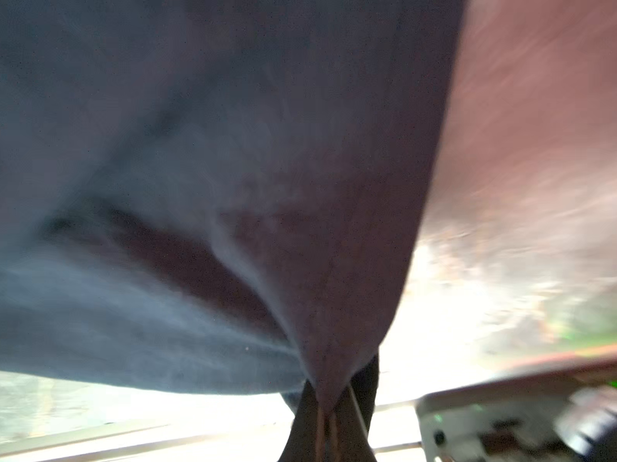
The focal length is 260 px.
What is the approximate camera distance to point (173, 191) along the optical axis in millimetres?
111

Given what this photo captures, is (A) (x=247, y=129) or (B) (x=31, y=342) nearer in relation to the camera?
(A) (x=247, y=129)

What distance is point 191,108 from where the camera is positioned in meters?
0.10

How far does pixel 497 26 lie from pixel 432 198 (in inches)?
2.55

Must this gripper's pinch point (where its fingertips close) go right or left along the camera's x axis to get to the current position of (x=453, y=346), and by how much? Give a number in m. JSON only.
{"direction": "right", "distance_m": 0.072}

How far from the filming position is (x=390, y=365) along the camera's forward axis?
5.54 inches

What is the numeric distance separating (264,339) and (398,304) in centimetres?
6.9

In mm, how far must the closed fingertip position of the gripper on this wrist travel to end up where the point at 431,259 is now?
69

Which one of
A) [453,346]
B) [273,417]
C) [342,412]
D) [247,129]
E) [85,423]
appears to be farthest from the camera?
[85,423]

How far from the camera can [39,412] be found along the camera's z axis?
18.2cm

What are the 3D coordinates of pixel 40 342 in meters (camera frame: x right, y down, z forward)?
(-0.147, 0.057, 0.153)

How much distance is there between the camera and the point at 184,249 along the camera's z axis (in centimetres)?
12.0

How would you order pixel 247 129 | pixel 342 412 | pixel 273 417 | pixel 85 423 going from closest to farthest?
pixel 342 412 < pixel 247 129 < pixel 273 417 < pixel 85 423

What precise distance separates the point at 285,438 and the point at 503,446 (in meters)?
0.13

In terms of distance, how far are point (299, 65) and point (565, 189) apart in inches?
4.78

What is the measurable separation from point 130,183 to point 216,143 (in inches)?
1.56

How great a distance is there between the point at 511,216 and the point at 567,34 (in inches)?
2.63

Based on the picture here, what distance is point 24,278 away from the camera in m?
0.13

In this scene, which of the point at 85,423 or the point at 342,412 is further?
the point at 85,423

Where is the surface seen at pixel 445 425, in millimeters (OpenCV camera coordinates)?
(83, 109, 153)

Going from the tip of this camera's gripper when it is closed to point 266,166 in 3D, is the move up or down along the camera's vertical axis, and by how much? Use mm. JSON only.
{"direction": "up", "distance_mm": 73}

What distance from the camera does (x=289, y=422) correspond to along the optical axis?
0.16 metres

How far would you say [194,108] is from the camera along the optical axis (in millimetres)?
102

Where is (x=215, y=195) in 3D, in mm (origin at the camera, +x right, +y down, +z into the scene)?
(-39, -14, 111)

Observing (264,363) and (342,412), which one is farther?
(264,363)

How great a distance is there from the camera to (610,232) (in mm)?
107

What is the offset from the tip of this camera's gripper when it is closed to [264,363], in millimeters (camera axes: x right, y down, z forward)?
(-28, 18, 48)
